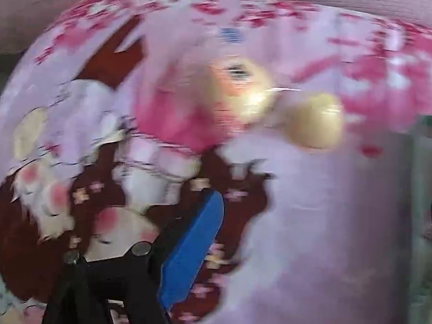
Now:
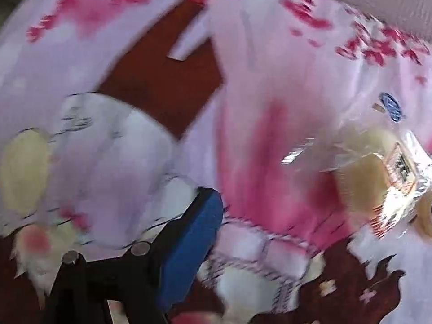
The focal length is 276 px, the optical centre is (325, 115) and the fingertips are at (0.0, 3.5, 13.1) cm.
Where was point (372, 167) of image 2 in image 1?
[208, 74]
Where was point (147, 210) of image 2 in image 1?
[91, 134]
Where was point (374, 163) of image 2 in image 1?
[208, 71]
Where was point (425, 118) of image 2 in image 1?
[301, 53]
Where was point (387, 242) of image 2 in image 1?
[254, 147]
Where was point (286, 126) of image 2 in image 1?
[177, 72]
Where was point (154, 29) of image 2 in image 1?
[110, 39]
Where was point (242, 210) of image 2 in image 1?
[145, 127]
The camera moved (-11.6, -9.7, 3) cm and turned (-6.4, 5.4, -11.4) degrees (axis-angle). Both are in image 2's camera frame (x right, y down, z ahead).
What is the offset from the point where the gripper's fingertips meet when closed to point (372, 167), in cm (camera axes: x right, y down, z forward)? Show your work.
Match in image 1: (208, 74)
Lens distortion: large, but it mostly cancels out here
Without the rotation = (208, 74) rotated by (6.4, -5.4, 11.4) degrees = (187, 12)
Parallax in x = 187 - 372 = -185 px
Pixels from centre = 187 - 325 = -138 px
Depth = (focal length * move right - pixels from centre * move ahead) / parallax = (276 * (-11.6) - (-138) * 3) / (-185) = (-3201.6 - (-414)) / (-185) = -2787.6 / (-185) = 15.1 cm
Right of the camera = (x - centre x) * depth / focal length = (372 - 325) * 15.1 / 276 = 2.6 cm
Down from the camera = (y - centre y) * depth / focal length = (167 - 115) * 15.1 / 276 = 2.8 cm
Offset = (right, down, depth) - fingertips = (2.6, 2.8, 15.1) - (0.0, 3.5, 13.1) = (2.6, -0.7, 2.0) cm
Between the fingers? no
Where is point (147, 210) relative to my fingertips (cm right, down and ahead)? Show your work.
Match in image 1: (91, 134)
Lens distortion: too large to triangulate
Depth ~ 12.7 cm
Right of the camera ~ -10.2 cm
Down from the camera ~ 5.4 cm
Offset = (right, down, depth) - fingertips = (-10.2, 5.4, 12.7) - (0.0, 3.5, 13.1) = (-10.2, 1.9, -0.4) cm
Between the fingers? no
